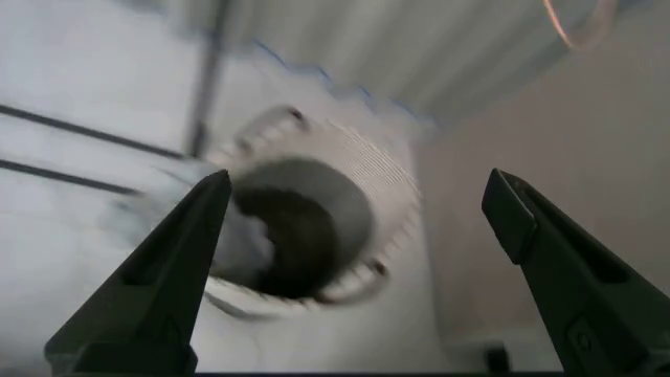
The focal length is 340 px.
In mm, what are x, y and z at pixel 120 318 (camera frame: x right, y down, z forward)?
(-70, 43, 108)

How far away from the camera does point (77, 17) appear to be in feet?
3.40

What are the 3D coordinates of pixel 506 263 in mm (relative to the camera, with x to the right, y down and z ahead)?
(533, 232, 1028)

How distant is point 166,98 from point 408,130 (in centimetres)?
101.3

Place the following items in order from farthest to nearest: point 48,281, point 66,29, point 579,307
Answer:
point 66,29 > point 48,281 > point 579,307

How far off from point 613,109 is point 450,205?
1.845ft

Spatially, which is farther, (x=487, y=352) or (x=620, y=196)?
(x=487, y=352)

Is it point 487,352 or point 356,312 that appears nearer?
point 356,312

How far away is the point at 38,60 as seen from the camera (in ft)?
3.05

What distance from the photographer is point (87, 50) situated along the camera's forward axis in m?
1.01

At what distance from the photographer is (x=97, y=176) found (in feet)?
2.89

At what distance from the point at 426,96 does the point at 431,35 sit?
35.7 centimetres

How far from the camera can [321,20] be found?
114.8 cm

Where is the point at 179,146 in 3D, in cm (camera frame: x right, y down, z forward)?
(-47.0, -12.9, 102.2)

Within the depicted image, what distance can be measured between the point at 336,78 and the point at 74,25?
2.902 ft

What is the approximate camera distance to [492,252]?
107.4cm

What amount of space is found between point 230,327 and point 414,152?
1.03m

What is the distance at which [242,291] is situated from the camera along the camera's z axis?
515 mm

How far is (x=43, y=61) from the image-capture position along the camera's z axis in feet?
3.08

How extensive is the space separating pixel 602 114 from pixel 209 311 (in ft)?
3.87

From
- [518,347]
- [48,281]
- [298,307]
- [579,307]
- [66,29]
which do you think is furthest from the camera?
[518,347]

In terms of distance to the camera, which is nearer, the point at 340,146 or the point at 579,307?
the point at 579,307

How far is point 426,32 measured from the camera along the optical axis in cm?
115.1
